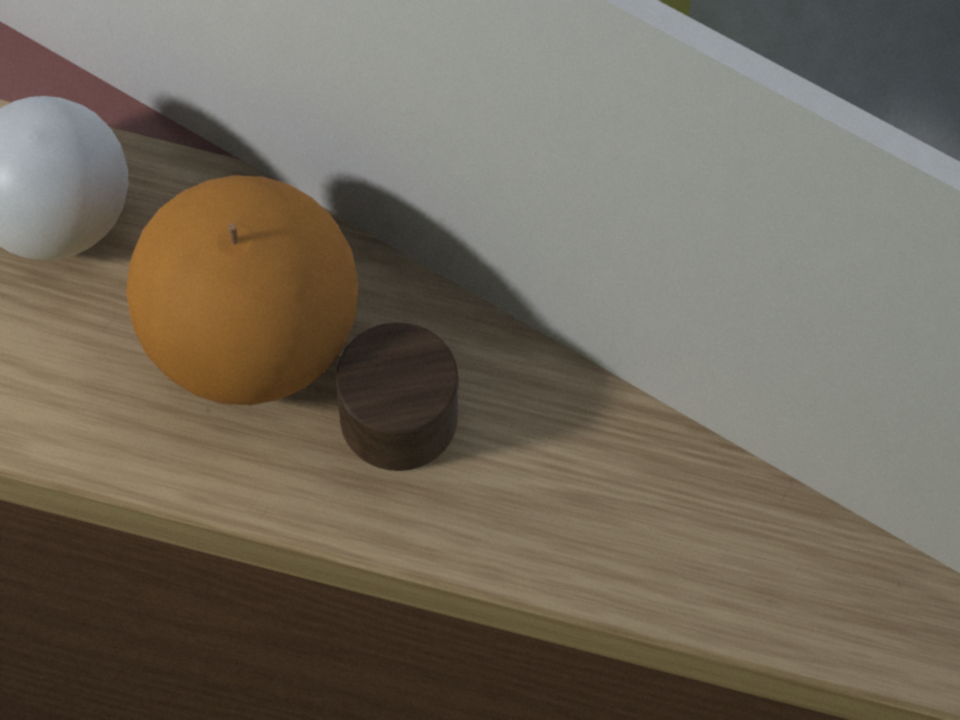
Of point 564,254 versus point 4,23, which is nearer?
point 564,254

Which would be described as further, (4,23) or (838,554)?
(4,23)

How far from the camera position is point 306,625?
169.5 cm

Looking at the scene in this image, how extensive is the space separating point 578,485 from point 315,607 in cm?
90.6

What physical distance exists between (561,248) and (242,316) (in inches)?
4.15

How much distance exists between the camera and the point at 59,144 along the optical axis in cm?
80.6

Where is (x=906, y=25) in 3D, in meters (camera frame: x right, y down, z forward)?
(0.159, -0.125, 0.892)

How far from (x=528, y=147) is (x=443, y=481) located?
139 mm

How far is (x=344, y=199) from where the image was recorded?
84.4cm

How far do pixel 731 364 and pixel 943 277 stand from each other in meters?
0.130

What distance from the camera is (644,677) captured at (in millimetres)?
1682

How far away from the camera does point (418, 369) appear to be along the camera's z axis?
2.613ft

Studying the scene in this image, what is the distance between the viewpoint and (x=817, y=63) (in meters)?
0.884

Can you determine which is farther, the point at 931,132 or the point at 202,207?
the point at 931,132

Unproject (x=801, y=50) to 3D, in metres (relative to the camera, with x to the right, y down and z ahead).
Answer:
(0.119, -0.115, 0.886)

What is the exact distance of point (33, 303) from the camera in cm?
84.3

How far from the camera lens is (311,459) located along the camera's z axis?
81.9 cm
